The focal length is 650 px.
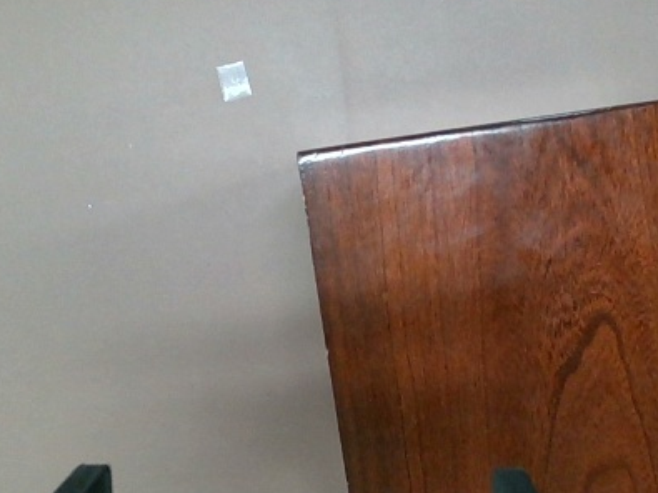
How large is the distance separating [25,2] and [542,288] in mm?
479

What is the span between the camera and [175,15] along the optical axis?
54.6 centimetres

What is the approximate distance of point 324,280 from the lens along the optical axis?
35.9 centimetres

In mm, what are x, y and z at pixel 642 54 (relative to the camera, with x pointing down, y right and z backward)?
(-164, 267, -542)

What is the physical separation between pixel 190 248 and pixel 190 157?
0.261 ft

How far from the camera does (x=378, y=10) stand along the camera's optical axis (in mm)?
543

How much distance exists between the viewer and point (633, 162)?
34.9cm

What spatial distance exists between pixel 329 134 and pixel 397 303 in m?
0.237

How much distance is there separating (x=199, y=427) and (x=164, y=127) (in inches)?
10.60

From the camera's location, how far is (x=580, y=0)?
1.766 ft

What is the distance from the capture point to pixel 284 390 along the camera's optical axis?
58.3 cm

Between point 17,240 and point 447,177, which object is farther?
point 17,240

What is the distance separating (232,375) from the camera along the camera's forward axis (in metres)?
0.582

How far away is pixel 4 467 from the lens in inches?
23.46

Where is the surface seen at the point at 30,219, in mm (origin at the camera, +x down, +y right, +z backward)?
(-24, -261, -569)

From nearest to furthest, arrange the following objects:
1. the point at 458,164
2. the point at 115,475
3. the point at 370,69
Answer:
the point at 458,164 → the point at 370,69 → the point at 115,475

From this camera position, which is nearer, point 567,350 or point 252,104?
point 567,350

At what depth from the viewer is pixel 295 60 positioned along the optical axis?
21.60 inches

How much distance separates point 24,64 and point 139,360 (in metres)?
0.274

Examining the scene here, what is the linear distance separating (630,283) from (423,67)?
0.892ft

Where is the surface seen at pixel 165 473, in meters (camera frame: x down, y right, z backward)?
(0.209, -0.149, -0.593)

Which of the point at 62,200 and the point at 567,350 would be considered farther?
the point at 62,200

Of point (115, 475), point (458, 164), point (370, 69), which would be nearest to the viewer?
point (458, 164)
